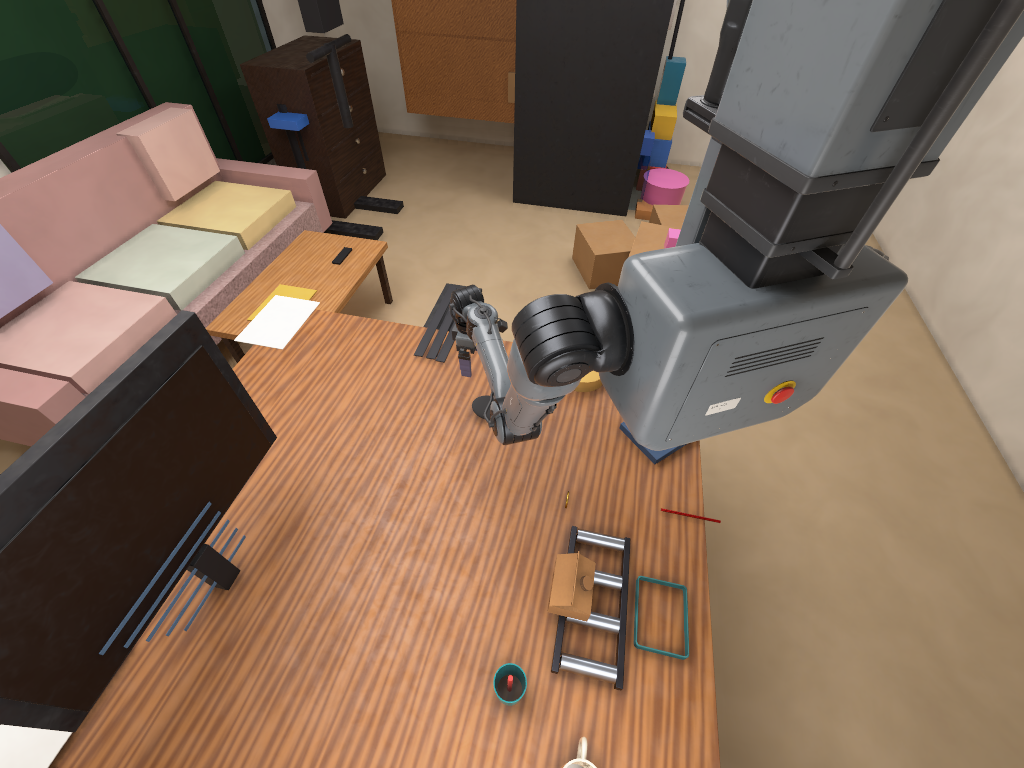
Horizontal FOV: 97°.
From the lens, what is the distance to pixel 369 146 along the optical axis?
393.0 centimetres

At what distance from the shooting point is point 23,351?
1.930 m

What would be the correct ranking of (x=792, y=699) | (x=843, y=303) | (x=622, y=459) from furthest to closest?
(x=792, y=699) > (x=622, y=459) > (x=843, y=303)

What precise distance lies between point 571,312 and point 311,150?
3.616 meters

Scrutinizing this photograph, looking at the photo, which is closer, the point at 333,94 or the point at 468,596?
the point at 468,596

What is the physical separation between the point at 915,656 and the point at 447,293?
229.8cm

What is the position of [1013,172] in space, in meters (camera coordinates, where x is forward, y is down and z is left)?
(2.545, -1.194, -2.831)

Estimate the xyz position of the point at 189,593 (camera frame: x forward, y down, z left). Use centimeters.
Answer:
(109.7, 51.0, 78.5)

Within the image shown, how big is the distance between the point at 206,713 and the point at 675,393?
1.146 meters

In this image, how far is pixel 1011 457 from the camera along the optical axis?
7.447 ft

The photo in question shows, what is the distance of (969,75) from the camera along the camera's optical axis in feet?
1.093

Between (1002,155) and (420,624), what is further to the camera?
(1002,155)

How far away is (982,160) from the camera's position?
2.773 meters

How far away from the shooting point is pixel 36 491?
2.178 ft

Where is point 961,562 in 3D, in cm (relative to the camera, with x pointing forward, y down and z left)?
(195.1, 77.3, -194.6)

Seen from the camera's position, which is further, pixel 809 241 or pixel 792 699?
pixel 792 699

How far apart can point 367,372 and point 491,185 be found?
3.204 metres

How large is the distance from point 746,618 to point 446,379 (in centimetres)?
151.3

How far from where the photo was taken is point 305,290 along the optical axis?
2403mm

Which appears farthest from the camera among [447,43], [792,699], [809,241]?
[447,43]

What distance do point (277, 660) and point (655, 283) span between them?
111.9cm

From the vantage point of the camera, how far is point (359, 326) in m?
1.744

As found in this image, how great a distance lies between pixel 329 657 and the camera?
1.013 metres
